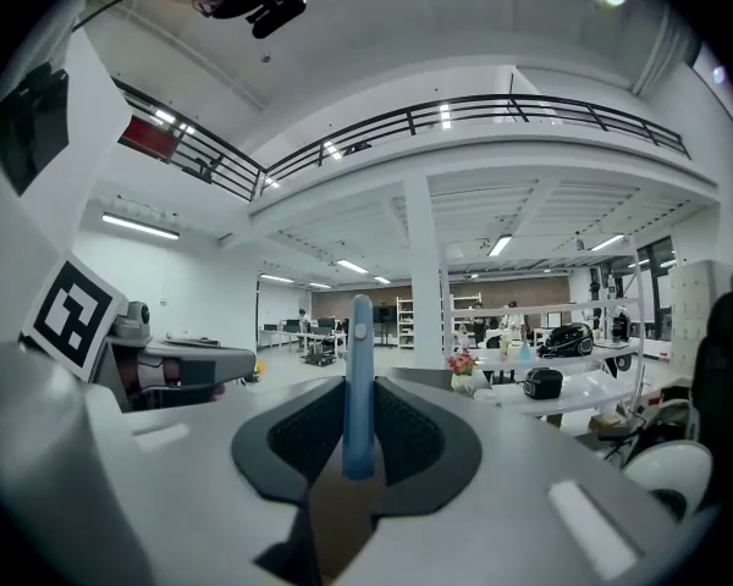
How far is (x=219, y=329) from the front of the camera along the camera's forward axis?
2.867 m

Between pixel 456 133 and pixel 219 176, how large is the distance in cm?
341.6

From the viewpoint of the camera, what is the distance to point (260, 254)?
3918mm

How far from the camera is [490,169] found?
3.885ft

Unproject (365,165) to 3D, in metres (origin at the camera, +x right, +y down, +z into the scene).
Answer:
(-0.002, -1.218, 1.560)

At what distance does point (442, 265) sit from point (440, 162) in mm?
897

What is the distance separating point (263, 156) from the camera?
170.45 inches

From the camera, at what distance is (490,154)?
115.8cm

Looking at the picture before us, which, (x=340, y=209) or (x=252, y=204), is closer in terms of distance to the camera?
(x=340, y=209)

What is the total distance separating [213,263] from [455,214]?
164.03 inches

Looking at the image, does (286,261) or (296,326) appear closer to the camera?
(286,261)

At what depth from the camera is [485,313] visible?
1.233 metres

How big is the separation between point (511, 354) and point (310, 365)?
13.724ft

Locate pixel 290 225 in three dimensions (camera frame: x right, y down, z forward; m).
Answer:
(-0.970, -0.867, 2.176)

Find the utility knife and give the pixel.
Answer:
(357, 377)

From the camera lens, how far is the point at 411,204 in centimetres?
141.2

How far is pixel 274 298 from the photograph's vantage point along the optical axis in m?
5.304

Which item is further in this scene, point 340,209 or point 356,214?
point 356,214
